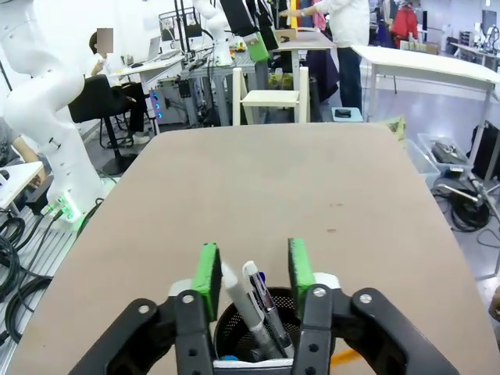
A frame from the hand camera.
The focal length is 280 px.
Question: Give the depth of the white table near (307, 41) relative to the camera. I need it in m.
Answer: 2.061

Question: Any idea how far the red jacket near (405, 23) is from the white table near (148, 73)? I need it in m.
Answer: 5.091

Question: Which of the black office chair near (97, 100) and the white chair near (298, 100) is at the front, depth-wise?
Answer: white chair

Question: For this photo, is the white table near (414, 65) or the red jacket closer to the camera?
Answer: white table

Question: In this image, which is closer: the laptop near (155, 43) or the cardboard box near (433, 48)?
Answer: laptop

